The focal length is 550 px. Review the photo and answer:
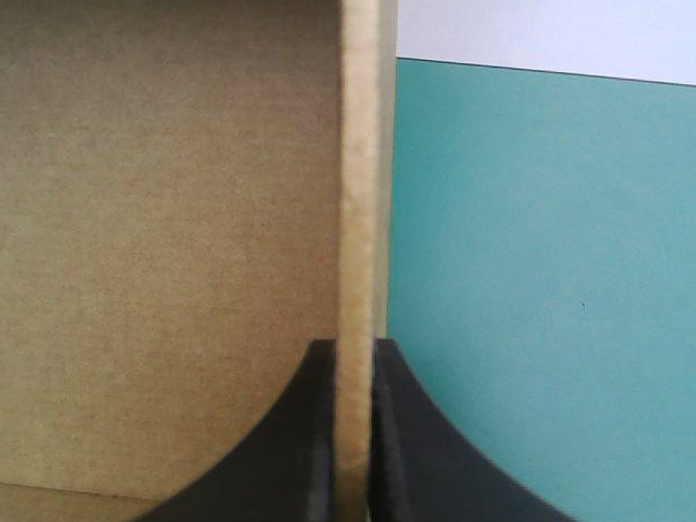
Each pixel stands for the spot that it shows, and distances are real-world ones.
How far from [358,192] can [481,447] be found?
36.2cm

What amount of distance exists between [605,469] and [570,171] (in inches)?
8.73

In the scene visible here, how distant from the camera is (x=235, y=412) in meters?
0.19

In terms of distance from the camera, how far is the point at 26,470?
0.20 metres

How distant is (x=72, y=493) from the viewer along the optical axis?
198 millimetres

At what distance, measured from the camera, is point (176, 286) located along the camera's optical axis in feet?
0.59

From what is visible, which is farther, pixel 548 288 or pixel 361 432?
pixel 548 288

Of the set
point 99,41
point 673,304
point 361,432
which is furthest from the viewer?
point 673,304

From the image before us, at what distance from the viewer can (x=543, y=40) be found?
48.4 cm

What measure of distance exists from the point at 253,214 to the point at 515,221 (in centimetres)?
31.6

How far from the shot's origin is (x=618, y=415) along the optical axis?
382 mm

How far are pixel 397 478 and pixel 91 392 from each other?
0.15 metres

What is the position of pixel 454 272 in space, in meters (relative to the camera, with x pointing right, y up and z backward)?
(0.086, -0.009, -0.443)

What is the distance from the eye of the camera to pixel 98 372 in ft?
0.62

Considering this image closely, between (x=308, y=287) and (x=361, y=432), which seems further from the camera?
(x=308, y=287)

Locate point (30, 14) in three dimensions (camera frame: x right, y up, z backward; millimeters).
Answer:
(-100, 78, -171)

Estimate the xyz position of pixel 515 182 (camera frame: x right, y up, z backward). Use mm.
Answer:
(139, 65, -451)

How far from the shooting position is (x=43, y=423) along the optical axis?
196 mm

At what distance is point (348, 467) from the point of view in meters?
0.09

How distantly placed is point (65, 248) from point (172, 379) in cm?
5.6

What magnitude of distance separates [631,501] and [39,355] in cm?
35.8

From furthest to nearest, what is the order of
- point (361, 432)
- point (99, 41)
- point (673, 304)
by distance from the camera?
point (673, 304) > point (99, 41) > point (361, 432)
